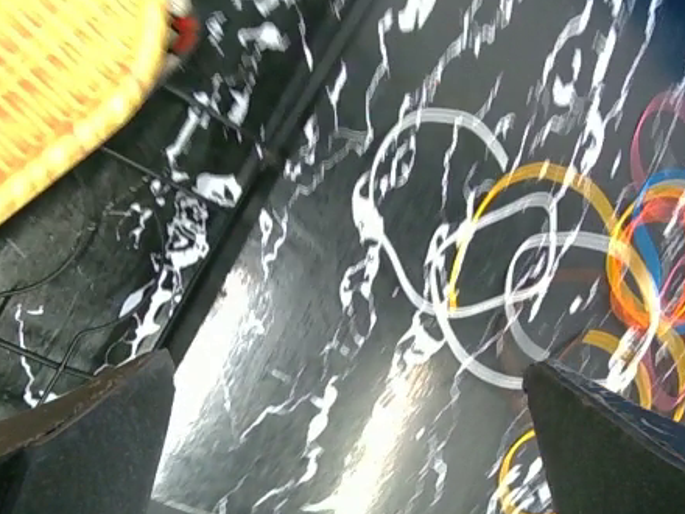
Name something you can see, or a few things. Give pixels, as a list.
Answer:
- cables (609, 262)

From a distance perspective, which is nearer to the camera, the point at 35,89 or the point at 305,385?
the point at 35,89

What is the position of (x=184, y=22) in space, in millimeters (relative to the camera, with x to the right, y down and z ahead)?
(-60, -89, 238)

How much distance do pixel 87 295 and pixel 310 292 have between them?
107 millimetres

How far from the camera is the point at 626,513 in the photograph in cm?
9.5

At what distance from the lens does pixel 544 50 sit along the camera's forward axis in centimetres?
36.4

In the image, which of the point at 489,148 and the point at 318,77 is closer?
the point at 318,77

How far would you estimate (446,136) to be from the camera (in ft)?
1.123

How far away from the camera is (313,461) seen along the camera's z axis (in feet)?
1.068

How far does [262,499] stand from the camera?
0.316m

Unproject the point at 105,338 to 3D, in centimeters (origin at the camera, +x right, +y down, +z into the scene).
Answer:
(-11.0, 3.8, 28.2)

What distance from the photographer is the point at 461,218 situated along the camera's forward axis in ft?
1.149

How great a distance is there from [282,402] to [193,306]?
0.070 meters

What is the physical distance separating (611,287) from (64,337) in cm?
32.9

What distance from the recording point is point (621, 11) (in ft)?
1.263

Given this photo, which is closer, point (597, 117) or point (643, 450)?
point (643, 450)

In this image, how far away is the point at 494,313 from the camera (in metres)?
0.363

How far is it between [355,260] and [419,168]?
0.063m
